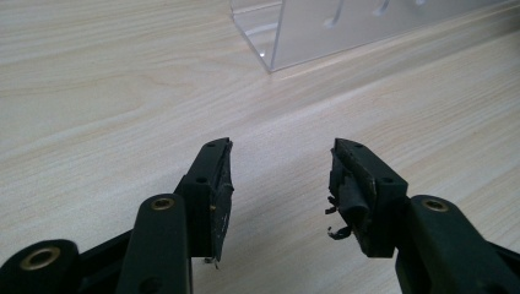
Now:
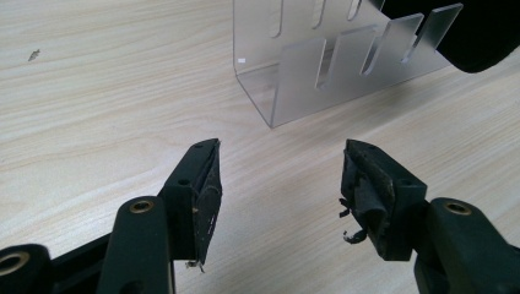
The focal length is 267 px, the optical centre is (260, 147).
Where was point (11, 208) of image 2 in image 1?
out of view
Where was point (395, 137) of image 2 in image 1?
[404, 87]
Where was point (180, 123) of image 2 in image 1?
[169, 61]
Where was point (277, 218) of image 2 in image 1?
[274, 165]
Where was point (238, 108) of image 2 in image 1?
[234, 49]
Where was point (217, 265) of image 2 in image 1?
hidden
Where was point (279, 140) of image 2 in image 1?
[278, 84]
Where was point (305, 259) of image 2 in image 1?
[303, 206]
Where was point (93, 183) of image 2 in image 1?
[69, 121]
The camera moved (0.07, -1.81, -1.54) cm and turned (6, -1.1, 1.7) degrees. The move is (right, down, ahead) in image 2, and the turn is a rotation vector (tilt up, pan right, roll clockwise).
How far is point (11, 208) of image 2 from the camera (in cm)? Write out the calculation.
Match in image 1: out of view, so can't triangulate
Depth by eye ≈ 15.2 cm
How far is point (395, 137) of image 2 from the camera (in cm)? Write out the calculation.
Match in image 1: (404, 87)
Lens distortion: small
Corrected for the turn = (404, 87) rotated by (-6, 1.1, -1.7) degrees = (406, 111)
Shift in y = 111 − 137 = -26 px
Pixels from centre = 111 − 147 = -36 px
Depth = (focal length × move down − pixels from centre × move ahead) ÷ shift = (267 × (-1.81) − (-36) × (-1.54)) ÷ (-26) = (-483.27 − 55.44) ÷ (-26) = -538.71 ÷ (-26) = 20.7 cm
